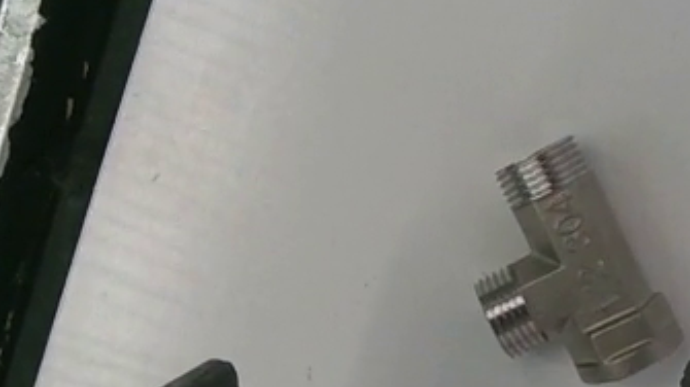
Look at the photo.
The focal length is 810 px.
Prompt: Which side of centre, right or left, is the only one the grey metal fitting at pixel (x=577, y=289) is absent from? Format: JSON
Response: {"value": "left"}

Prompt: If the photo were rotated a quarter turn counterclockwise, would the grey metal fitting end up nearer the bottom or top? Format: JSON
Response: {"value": "top"}

